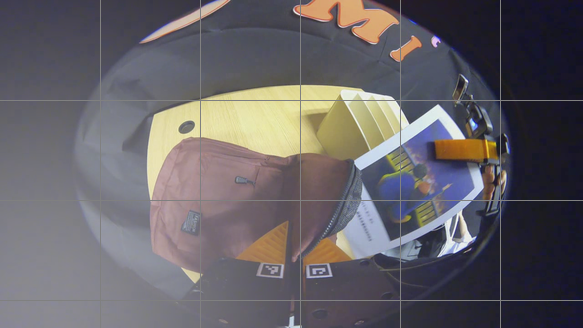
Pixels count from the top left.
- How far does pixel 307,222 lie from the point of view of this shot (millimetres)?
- Approximately 117 mm.
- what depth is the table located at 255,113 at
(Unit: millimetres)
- Approximately 413 mm.
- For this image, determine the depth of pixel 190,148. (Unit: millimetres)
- Approximately 228 mm.
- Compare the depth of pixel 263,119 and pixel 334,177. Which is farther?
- Pixel 263,119.
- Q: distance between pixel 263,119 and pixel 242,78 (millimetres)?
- Approximately 179 mm.
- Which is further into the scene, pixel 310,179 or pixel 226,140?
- Pixel 226,140.
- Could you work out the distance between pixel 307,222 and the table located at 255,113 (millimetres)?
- Approximately 401 mm.
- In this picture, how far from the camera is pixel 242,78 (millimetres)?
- Approximately 362 mm.
